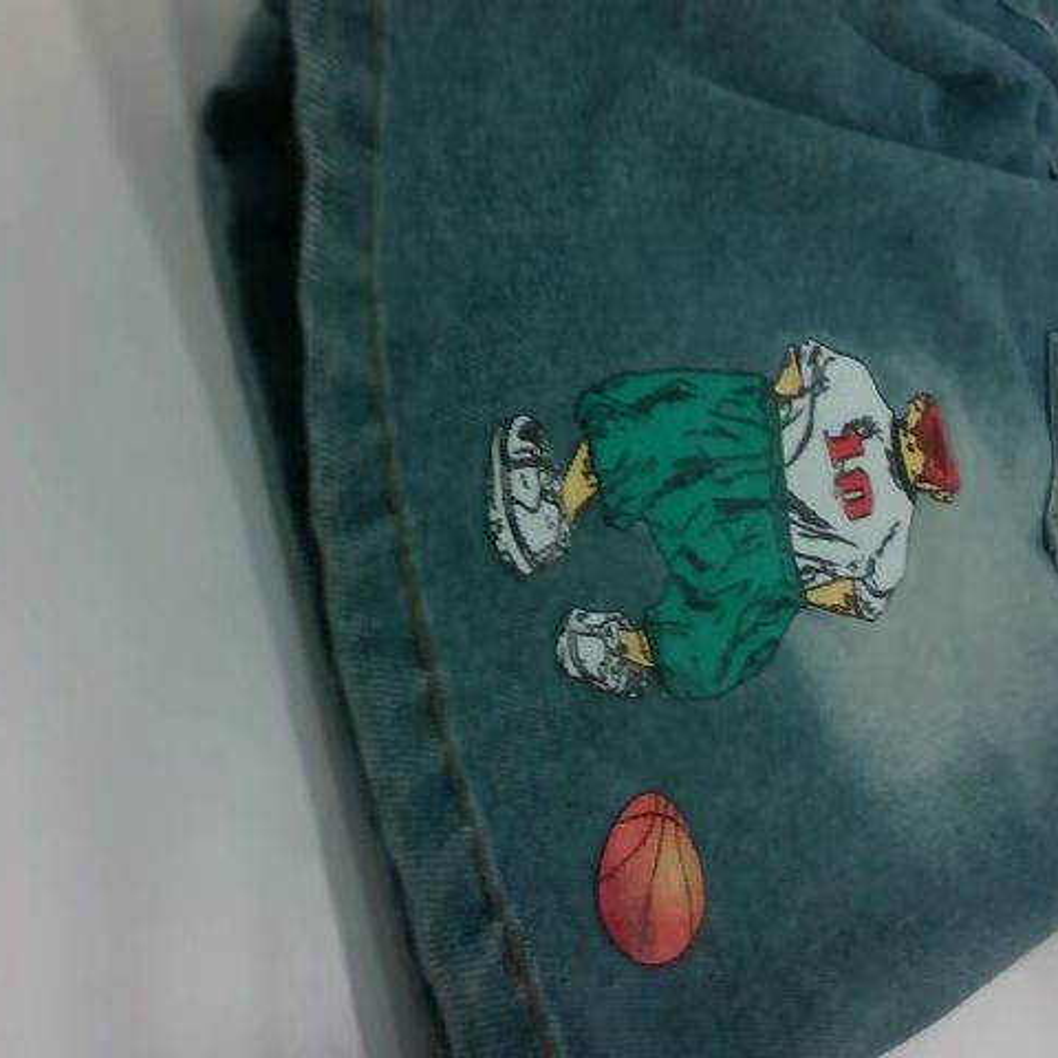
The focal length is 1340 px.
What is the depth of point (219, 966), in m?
0.163
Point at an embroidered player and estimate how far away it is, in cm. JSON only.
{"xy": [717, 532], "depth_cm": 24.6}
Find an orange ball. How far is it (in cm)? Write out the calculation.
Location: (651, 880)
Edges: (651, 794), (651, 966)
Size in the image = 966 - 794 = 172 px
Real size ~ 2.7 cm
Distance = focal length * real size / size in the image = 1340 * 2.7 / 172 = 21.0 cm
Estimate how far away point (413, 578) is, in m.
0.190
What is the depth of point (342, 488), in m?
0.183
